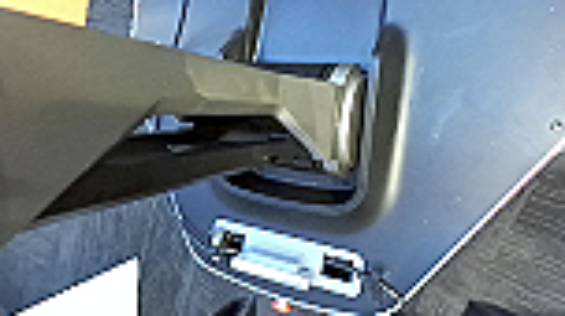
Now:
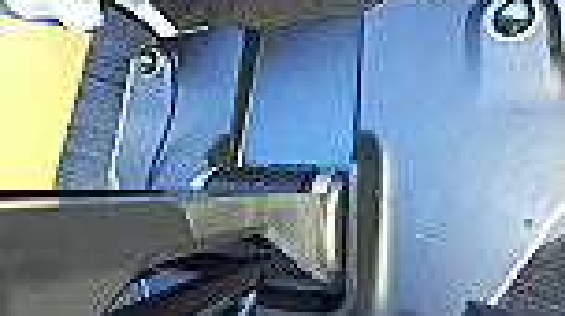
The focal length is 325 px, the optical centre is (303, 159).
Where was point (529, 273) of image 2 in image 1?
[543, 190]
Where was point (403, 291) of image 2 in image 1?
[414, 189]
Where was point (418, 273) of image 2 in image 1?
[431, 171]
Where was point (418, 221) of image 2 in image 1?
[438, 120]
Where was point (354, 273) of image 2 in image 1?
[367, 169]
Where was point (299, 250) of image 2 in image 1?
[311, 136]
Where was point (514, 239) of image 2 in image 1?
[538, 142]
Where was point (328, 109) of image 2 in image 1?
[353, 2]
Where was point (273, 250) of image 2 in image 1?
[285, 135]
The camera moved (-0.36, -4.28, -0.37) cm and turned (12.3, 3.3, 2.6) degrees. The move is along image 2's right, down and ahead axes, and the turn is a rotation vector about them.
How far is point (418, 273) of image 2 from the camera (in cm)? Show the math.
Same point in image 1: (431, 171)
Lens distortion: small
With the camera's turn undone = (431, 171) rotated by (-12.3, -3.3, -2.6) degrees = (415, 236)
Disparity in y = 236 - 273 = -37 px
Pixels from centre = 236 - 159 = 77 px
Depth = (focal length × move down - pixels from centre × move ahead) / disparity = (325 × (-4.28) - 77 × (-0.37)) / (-37) = (-1391 - (-28.49)) / (-37) = -1362.51 / (-37) = 36.8 cm
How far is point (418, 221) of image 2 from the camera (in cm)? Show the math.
Same point in image 1: (438, 120)
Lens distortion: small
With the camera's turn undone = (438, 120) rotated by (-12.3, -3.3, -2.6) degrees = (416, 185)
Disparity in y = 185 - 221 = -36 px
Pixels from centre = 185 - 159 = 26 px
Depth = (focal length × move down - pixels from centre × move ahead) / disparity = (325 × (-4.28) - 26 × (-0.37)) / (-36) = (-1391 - (-9.62)) / (-36) = -1381.38 / (-36) = 38.4 cm
